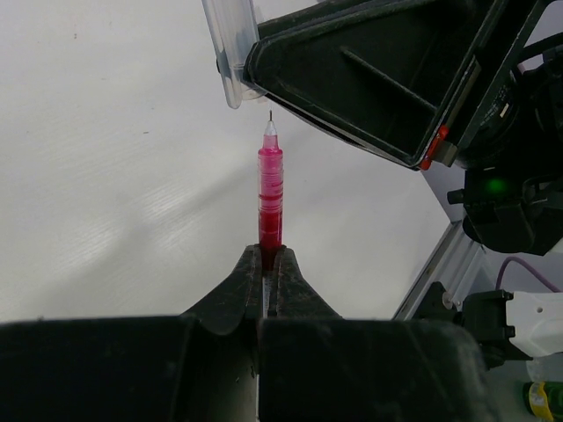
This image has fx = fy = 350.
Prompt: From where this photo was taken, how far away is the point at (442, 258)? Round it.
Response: Close to 63cm.

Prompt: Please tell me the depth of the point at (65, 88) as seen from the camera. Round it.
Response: The depth is 33cm.

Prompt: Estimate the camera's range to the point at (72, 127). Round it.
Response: Its depth is about 32cm.

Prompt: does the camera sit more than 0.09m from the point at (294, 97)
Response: Yes

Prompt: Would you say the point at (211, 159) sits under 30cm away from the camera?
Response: No

